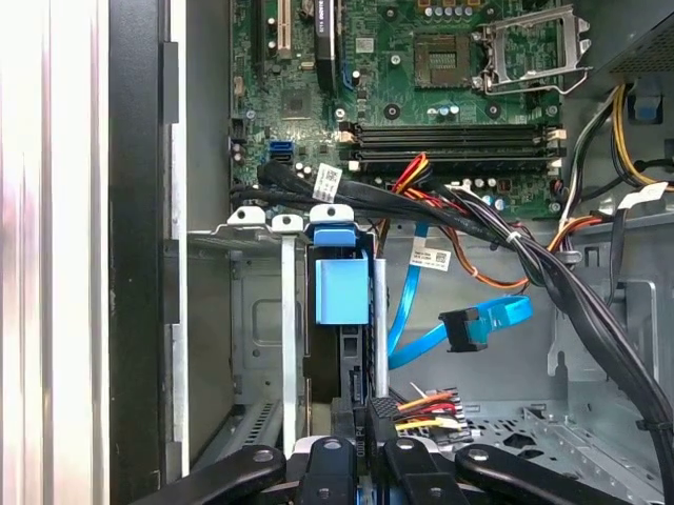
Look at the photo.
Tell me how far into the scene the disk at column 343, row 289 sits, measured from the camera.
168 mm.
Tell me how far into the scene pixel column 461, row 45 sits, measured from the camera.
309 mm.
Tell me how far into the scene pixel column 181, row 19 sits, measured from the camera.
161 mm.
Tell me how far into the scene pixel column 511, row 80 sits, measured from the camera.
299 mm.
